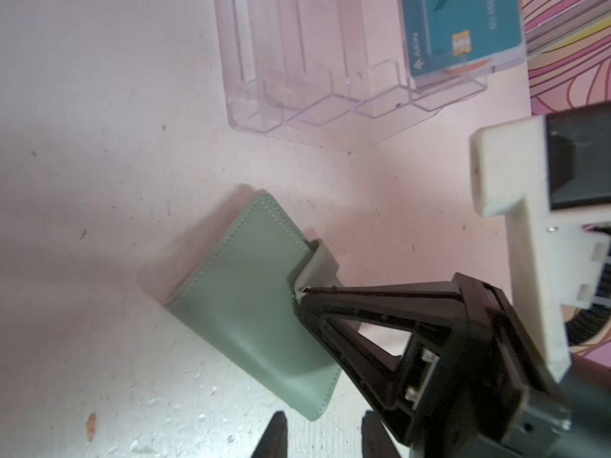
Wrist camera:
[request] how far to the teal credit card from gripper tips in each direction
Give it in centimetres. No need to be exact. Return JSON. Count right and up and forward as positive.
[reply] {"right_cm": 7, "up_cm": 12, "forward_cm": 13}
